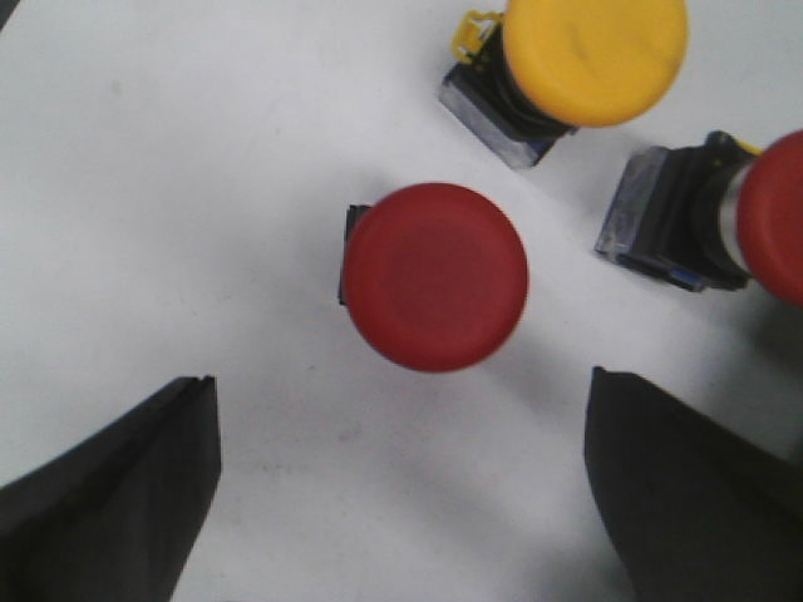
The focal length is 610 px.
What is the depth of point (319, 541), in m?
0.201
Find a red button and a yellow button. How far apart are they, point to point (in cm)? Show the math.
Red button: pixel (436, 262), depth ≈ 12.3 cm
Yellow button: pixel (592, 62), depth ≈ 12.5 cm
Difference across the image ≈ 5.1 cm
Depth difference = 12.5 - 12.3 = 0.2 cm
Straight-line distance = √(difference across the image² + depth difference²) = √(5.1² + 0.2²) = 5.1 cm
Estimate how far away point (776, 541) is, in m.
0.066
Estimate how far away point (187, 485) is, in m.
0.098
